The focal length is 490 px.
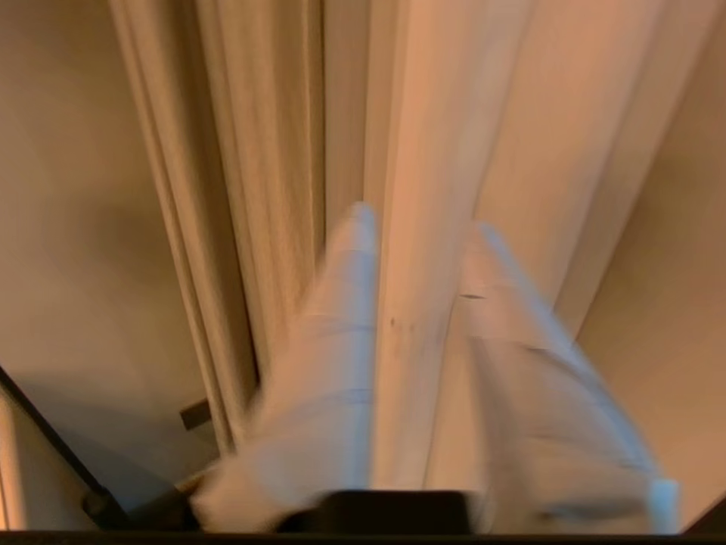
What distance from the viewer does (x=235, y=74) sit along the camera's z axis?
0.418 metres

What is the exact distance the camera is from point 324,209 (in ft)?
1.526

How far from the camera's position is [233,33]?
1.290 feet

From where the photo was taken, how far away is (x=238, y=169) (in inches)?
20.25

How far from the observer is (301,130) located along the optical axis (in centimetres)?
41.2

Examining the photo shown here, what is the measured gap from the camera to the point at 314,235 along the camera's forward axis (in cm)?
48.0

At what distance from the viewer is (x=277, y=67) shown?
1.232 feet

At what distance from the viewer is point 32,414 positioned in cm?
67.2
